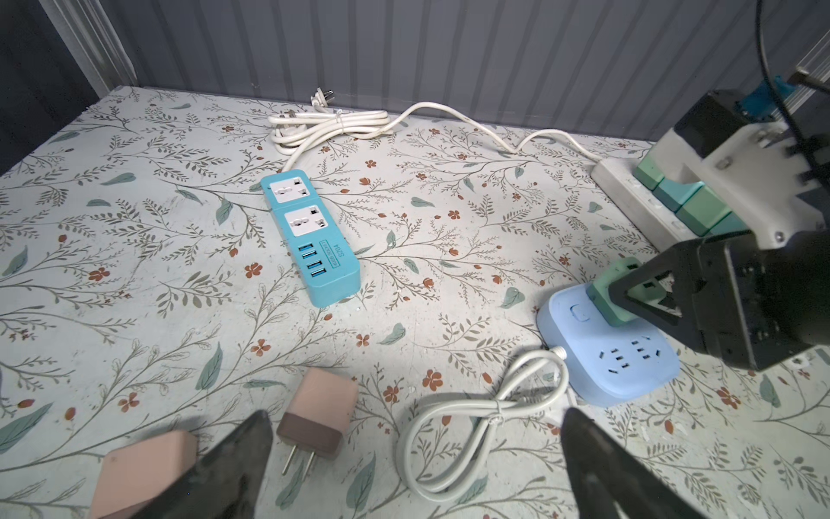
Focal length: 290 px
If a hand at the photo's centre retreats from the white power strip at [649, 215], does it go left or right? Left
If the frame were rotated by two half-turns, where would the white power strip at [649, 215] sit relative to the teal power strip at [327, 262], left or right? Right
